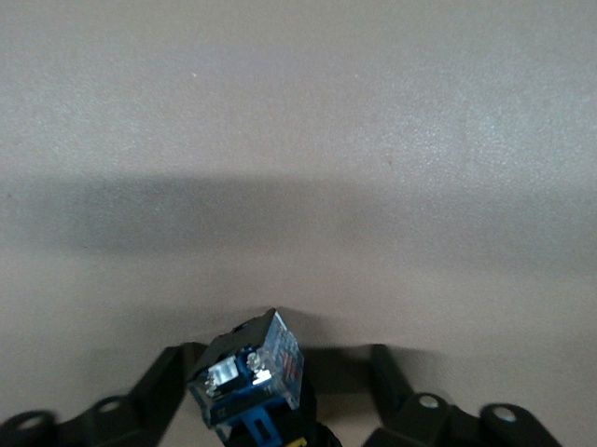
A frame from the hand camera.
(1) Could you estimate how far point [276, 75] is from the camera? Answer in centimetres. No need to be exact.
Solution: 13 centimetres
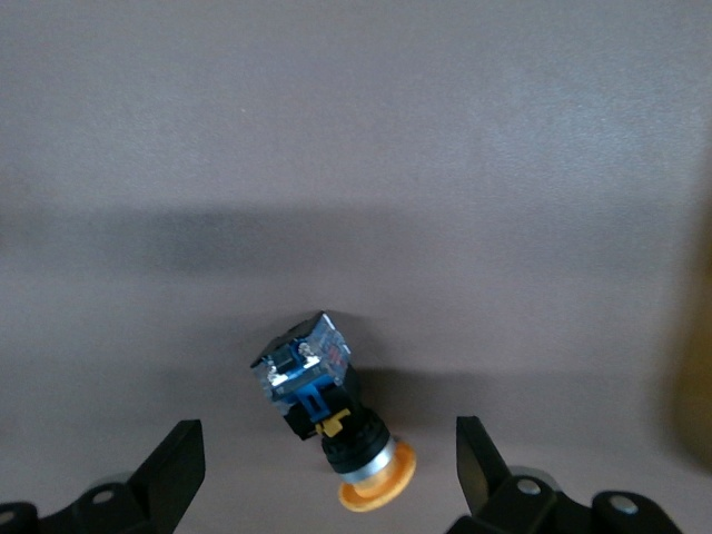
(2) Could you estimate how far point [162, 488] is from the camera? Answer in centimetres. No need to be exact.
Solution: 12 centimetres
